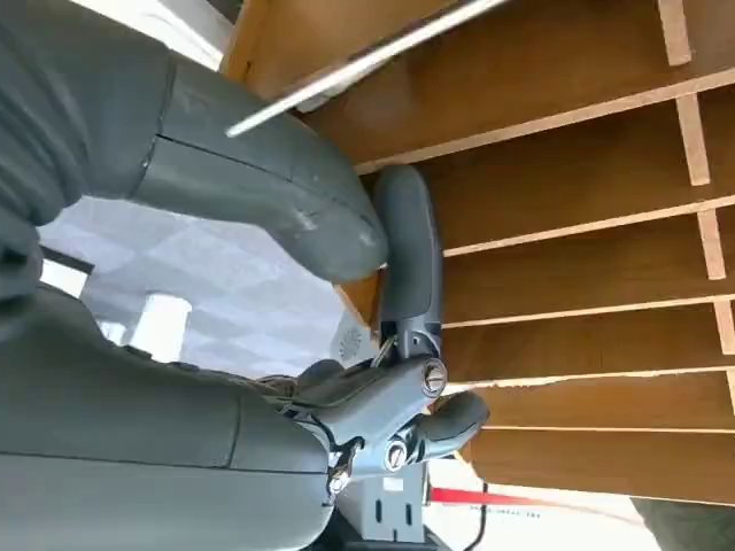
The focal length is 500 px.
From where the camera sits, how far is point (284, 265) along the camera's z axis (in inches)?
85.76

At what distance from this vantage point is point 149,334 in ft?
8.888

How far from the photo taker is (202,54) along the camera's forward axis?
162 millimetres

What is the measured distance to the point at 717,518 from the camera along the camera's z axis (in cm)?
56.6
